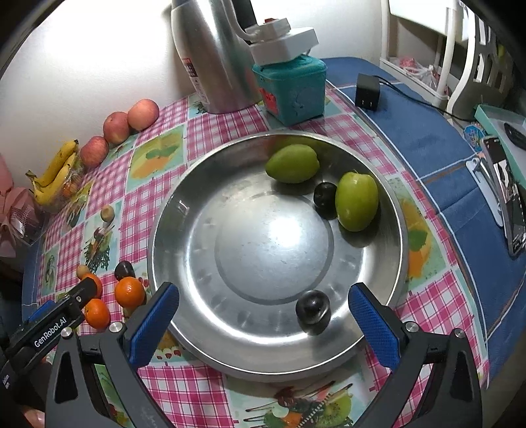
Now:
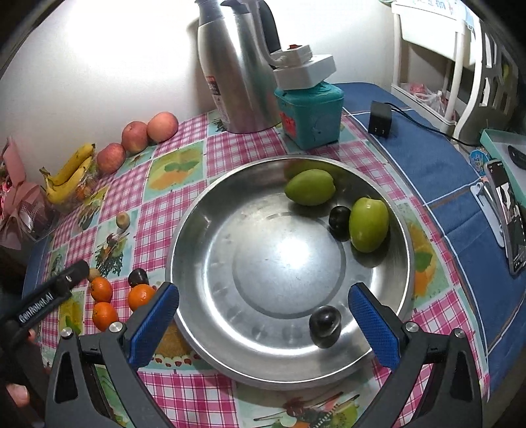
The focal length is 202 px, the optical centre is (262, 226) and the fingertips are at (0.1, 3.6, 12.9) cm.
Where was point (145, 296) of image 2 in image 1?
[130, 290]
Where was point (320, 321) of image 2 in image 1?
[306, 308]
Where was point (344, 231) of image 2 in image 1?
[331, 209]
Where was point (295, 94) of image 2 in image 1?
[273, 68]
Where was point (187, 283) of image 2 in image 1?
[169, 273]
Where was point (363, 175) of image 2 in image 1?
[350, 149]
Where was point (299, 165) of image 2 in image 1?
[281, 141]
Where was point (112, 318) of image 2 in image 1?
[103, 314]
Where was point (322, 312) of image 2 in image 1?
[309, 298]
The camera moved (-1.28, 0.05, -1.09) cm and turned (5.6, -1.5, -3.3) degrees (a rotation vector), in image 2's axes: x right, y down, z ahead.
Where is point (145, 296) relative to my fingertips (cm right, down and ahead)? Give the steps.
Match in image 1: (130, 290)
Lens distortion: too large to triangulate
Estimated depth ≈ 17.6 cm
Right of the camera ≈ -12.2 cm
Down from the camera ≈ 7.3 cm
Offset = (right, down, depth) − fingertips = (-12.2, 7.3, 17.6) − (0.1, 3.6, 12.9) = (-12.3, 3.7, 4.7) cm
Between the fingers? no
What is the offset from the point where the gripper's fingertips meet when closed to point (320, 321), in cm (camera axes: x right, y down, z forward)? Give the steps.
Match in image 1: (306, 308)
Lens distortion: too large to triangulate
Estimated depth ≈ 14.0 cm
Right of the camera ≈ 4.5 cm
Down from the camera ≈ 7.4 cm
Offset = (right, down, depth) − fingertips = (4.5, 7.4, 14.0) − (0.1, 3.6, 12.9) = (4.4, 3.8, 1.1) cm
Between the fingers? no
